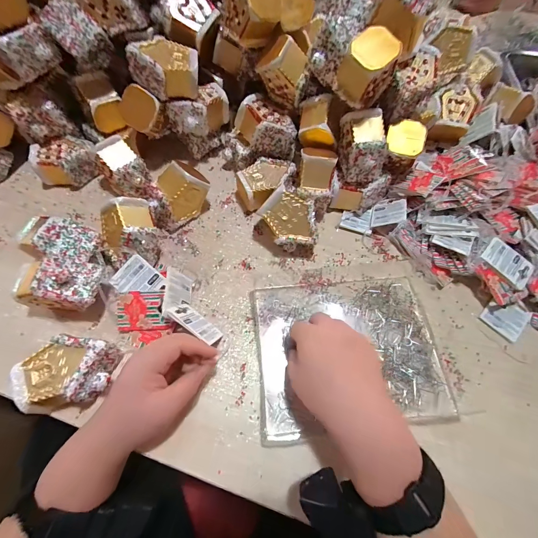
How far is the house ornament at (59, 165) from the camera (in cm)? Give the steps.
Edge pixels: (29, 161), (96, 161)
Actual size ≈ 9.9 cm
Size in the image = 96 − 29 = 67 px
Focal length ≈ 290 px
Depth = focal length × actual size ÷ size in the image = 290 × 9.9 ÷ 67 = 42.9 cm
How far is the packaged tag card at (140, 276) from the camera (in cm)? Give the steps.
Edge pixels: (109, 281), (166, 280)
Actual size ≈ 6.6 cm
Size in the image = √((166 − 109)² + (281 − 280)²) = 57 px
Depth = focal length × actual size ÷ size in the image = 290 × 6.6 ÷ 57 = 33.6 cm
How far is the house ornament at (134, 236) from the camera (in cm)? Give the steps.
Edge pixels: (120, 197), (120, 258)
Actual size ≈ 7.4 cm
Size in the image = 258 − 197 = 61 px
Depth = focal length × actual size ÷ size in the image = 290 × 7.4 ÷ 61 = 35.2 cm
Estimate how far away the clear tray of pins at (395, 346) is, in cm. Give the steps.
Edge pixels: (261, 426), (455, 398)
Actual size ≈ 22.5 cm
Size in the image = √((455 − 261)² + (426 − 398)²) = 196 px
Depth = focal length × actual size ÷ size in the image = 290 × 22.5 ÷ 196 = 33.3 cm
